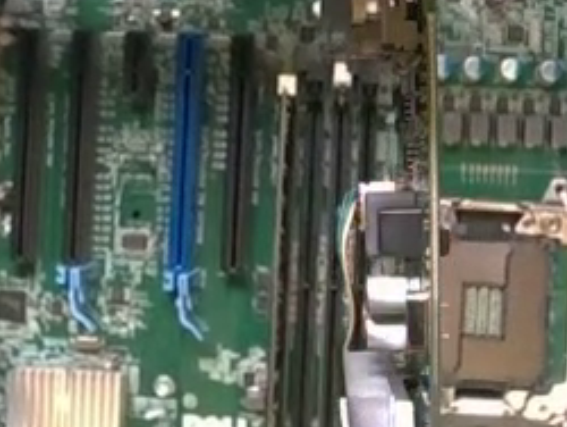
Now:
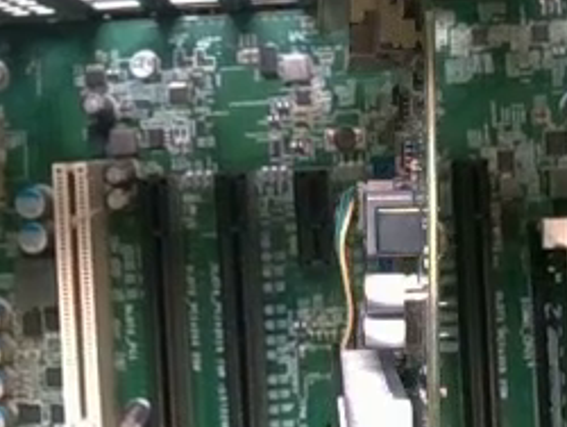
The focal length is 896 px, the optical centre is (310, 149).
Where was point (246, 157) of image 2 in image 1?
[96, 23]
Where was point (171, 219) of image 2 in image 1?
[40, 58]
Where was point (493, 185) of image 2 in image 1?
[260, 58]
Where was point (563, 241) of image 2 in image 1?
[291, 92]
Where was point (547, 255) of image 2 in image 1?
[291, 107]
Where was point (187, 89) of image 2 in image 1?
out of view
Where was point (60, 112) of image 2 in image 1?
out of view
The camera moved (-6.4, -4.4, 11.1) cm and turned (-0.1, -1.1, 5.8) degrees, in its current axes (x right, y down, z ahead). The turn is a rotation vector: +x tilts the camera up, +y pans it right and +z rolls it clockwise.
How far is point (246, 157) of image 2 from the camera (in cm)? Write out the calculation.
In image 1: (96, 23)
Lens distortion: small
Corrected for the turn = (96, 23) rotated by (0.1, 1.1, -5.8) degrees = (102, 43)
Parallax in x = 102 - 246 = -144 px
Pixels from centre = 102 - 310 = -208 px
Depth = (focal length × move right - pixels from centre × move ahead) / parallax = (896 × (-6.4) - (-208) × 11.1) / (-144) = (-5734.4 - (-2308.8)) / (-144) = -3425.6 / (-144) = 23.8 cm
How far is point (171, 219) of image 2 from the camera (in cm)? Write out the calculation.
In image 1: (40, 58)
Lens distortion: small
Corrected for the turn = (40, 58) rotated by (0.1, 1.1, -5.8) degrees = (51, 84)
Parallax in y = 84 - 219 = -135 px
Pixels from centre = 84 - 149 = -65 px
Depth = (focal length × move down - pixels from centre × move ahead) / parallax = (896 × (-4.4) - (-65) × 11.1) / (-135) = (-3942.4 - (-721.5)) / (-135) = -3220.9 / (-135) = 23.9 cm
